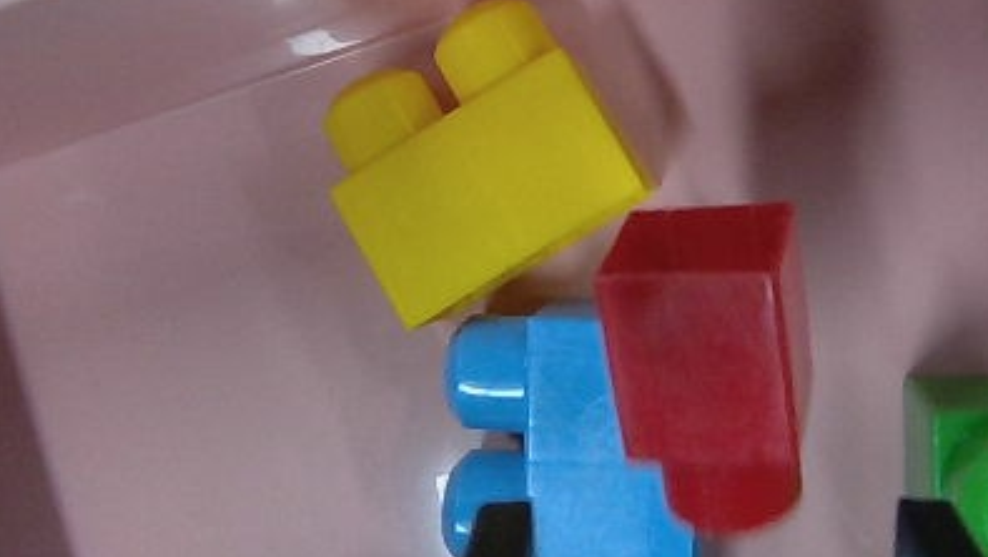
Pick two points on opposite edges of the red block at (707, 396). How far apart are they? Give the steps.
Physical size: about 5.4 cm
Opposite edges: (693, 210), (718, 535)
Size in the image = sqrt((718 - 693)^2 + (535 - 210)^2) = 326 px
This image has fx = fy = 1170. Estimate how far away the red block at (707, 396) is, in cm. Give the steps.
Depth = focal length * physical size / size in the image = 1170 * 5.4 / 326 = 19.4 cm
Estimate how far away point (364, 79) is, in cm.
28.4
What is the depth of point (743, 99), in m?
0.289
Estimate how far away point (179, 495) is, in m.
0.307
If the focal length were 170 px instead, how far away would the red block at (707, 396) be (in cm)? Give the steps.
Depth = focal length * physical size / size in the image = 170 * 5.4 / 326 = 2.8 cm
